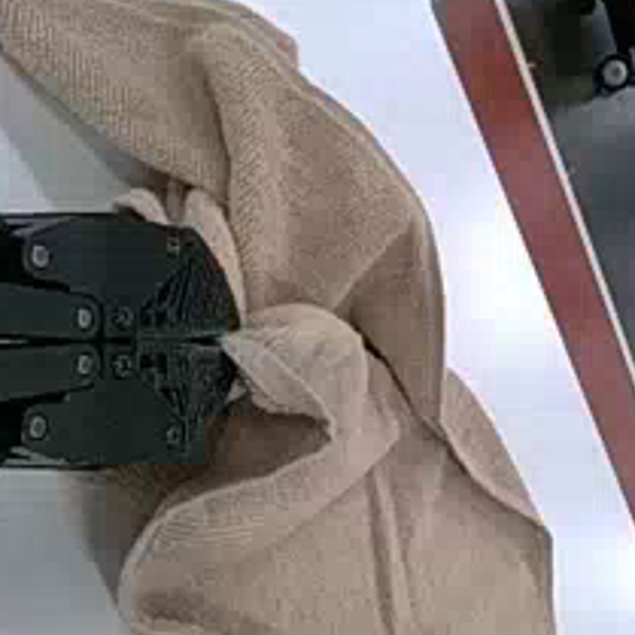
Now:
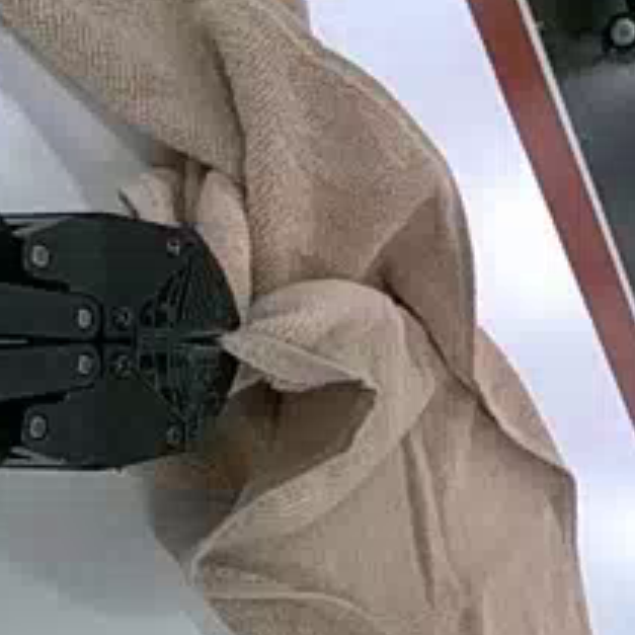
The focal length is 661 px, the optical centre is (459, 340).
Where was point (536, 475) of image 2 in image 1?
[508, 528]
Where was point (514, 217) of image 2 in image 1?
[493, 256]
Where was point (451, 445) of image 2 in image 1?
[418, 491]
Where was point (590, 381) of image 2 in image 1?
[570, 423]
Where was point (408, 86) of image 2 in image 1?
[384, 124]
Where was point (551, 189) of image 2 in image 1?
[541, 225]
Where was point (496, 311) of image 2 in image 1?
[471, 352]
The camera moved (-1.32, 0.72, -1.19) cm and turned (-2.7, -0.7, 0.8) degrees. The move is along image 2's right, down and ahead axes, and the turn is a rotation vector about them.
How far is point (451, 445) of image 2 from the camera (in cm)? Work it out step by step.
Same point in image 1: (418, 491)
Lens distortion: small
With the camera's turn undone = (418, 491) rotated by (2.7, 0.7, -0.8) degrees = (428, 459)
Parallax in x = 428 - 451 = -23 px
Pixels from centre = 428 - 459 = -31 px
Depth = (focal length · move right - pixels from centre · move ahead) / parallax = (661 · (-1.32) - (-31) · (-1.19)) / (-23) = (-872.52 - 36.89) / (-23) = -909.41 / (-23) = 39.5 cm
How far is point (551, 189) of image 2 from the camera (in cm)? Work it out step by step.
Same point in image 1: (541, 225)
Lens distortion: small
With the camera's turn undone = (541, 225) rotated by (2.7, 0.7, -0.8) degrees = (548, 191)
Parallax in x = 548 - 551 = -3 px, too small to triangulate
Depth by eye ≈ 268.5 cm
